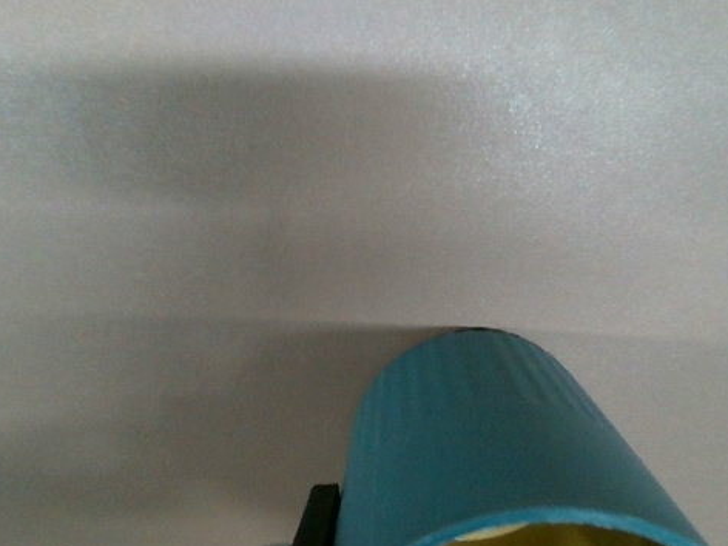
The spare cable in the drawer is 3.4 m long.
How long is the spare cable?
3.4 m.
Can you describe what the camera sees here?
A blue, cup-like object with a yellowish inside sits at the bottom of the view, with a small dark piece beside its left edge. Behind it is a plain, pale grey surface with soft shadows and a shiny patch toward the upper right.
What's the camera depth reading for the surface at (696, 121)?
0.156 m
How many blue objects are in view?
Just one.
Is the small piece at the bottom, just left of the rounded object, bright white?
No, it's black.
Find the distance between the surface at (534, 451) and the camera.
0.103 m
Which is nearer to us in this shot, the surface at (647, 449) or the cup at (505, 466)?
the cup at (505, 466)
